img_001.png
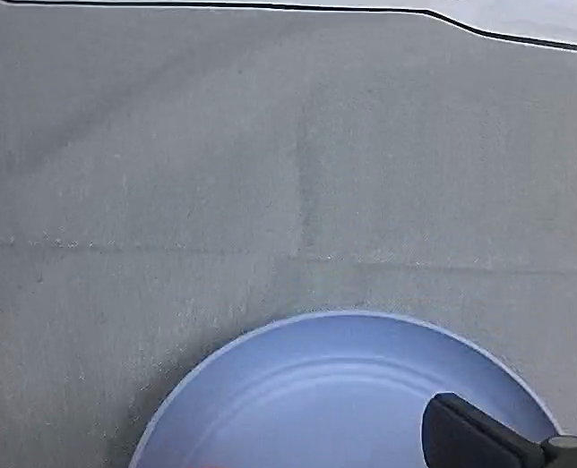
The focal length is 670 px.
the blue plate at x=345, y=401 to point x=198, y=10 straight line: 280mm
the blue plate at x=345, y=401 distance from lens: 273mm
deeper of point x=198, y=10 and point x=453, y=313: point x=198, y=10
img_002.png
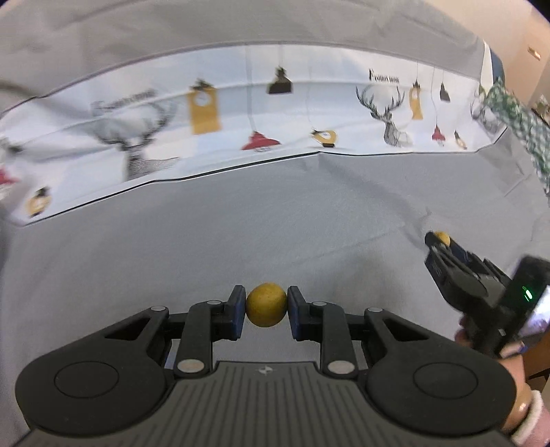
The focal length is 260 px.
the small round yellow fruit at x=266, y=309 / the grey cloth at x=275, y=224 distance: 273mm
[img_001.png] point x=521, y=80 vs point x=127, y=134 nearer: point x=127, y=134
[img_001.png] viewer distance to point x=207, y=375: 252mm
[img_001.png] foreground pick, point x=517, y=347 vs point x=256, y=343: point x=256, y=343
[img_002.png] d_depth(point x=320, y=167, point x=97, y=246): 141mm
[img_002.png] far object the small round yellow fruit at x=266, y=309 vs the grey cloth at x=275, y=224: the grey cloth
